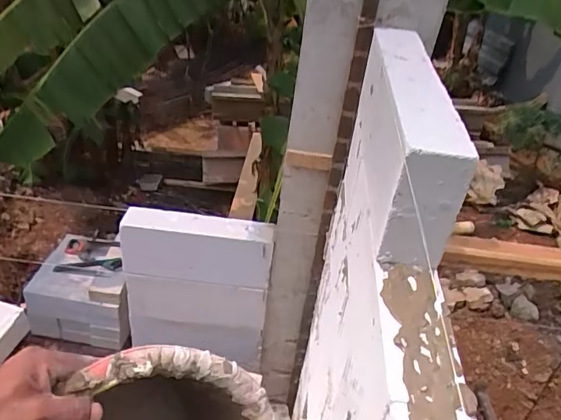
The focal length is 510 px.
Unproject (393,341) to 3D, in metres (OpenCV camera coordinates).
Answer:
(0.152, 0.178, 0.684)

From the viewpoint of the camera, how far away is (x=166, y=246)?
68.58 inches

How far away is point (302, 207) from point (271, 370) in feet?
2.653

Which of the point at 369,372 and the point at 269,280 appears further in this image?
the point at 269,280

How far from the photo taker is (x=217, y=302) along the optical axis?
187.4 centimetres

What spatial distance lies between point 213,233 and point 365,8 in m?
0.859

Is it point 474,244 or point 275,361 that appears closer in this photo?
point 474,244

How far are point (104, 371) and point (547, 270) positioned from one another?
5.024 feet

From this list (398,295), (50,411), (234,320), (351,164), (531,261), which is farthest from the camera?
(234,320)

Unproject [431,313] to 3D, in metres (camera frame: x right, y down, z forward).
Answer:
(0.217, 0.148, 0.726)

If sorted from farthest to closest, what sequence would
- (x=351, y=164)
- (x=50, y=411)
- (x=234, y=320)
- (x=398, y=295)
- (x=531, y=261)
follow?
(x=234, y=320) → (x=531, y=261) → (x=351, y=164) → (x=398, y=295) → (x=50, y=411)

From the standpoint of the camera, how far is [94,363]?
1.479ft

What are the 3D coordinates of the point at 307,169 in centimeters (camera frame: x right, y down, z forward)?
(7.7, -11.4, 144.8)

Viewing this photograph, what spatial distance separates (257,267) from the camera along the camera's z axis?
1.724 meters

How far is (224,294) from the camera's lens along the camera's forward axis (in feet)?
6.048

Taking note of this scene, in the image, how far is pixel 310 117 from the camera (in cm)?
142.8

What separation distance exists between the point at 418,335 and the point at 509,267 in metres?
1.082

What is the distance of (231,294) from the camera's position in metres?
1.838

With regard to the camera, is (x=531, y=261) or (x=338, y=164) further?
(x=531, y=261)

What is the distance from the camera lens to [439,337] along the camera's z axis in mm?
691

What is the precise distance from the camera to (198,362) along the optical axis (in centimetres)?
50.1

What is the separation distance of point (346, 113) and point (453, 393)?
867mm

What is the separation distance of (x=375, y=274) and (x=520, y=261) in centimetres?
101.0
